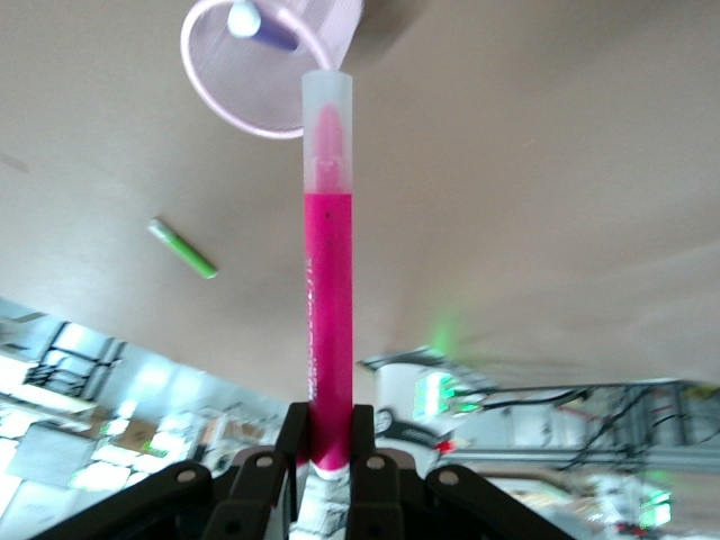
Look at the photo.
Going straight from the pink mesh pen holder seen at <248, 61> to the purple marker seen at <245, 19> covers three inches.
